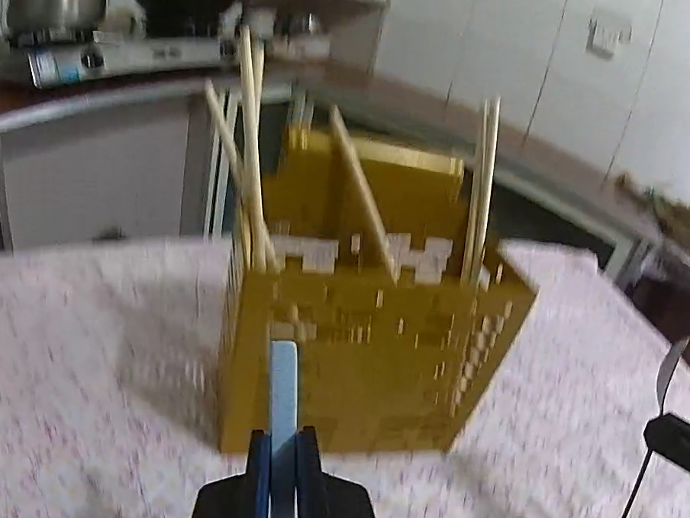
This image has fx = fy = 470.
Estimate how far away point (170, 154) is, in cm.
115.4
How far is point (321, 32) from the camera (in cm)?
161.9
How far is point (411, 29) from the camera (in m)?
1.486
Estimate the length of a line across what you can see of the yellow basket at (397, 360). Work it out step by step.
Actual size ~ 17.8 cm
Opposite edges: (362, 451), (398, 145)
Apparent size = sqrt((398 - 362)**2 + (451 - 145)**2) = 308 px
